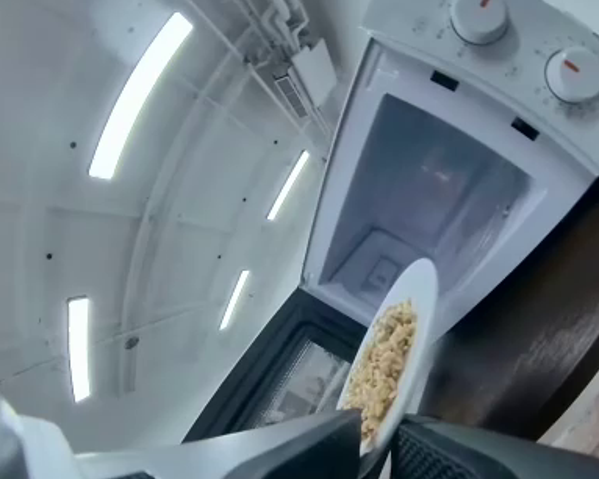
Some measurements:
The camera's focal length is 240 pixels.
Between the spot at pixel [484, 270] and the microwave @ [477, 169], which is further from where the shot was taken? -> The microwave @ [477, 169]
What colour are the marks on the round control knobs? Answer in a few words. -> Orange-red
What is the depth value of the spot at pixel [354, 116]? No need to be exact. -> 0.2 metres
For this image, determine the depth of the spot at pixel [466, 162]. No need to be exact. -> 0.4 metres
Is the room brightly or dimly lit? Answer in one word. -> Brightly
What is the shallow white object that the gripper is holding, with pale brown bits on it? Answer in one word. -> Plate
